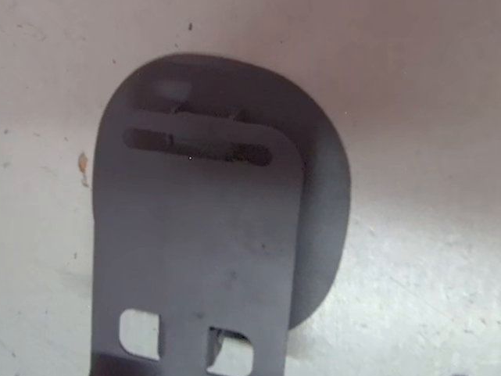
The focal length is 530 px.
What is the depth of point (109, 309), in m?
0.159
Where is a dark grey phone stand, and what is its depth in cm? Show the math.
Position in the image: (203, 245)
Edge pixels: (93, 226), (330, 287)
Span in pixels = √((330 - 93)² + (287 - 226)²) = 245 px
Physical span ≈ 7.3 cm
Distance from the camera = focal length × physical span / span in pixels = 530 × 7.3 / 245 = 15.8 cm
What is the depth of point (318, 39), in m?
0.148
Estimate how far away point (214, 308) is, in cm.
15.0
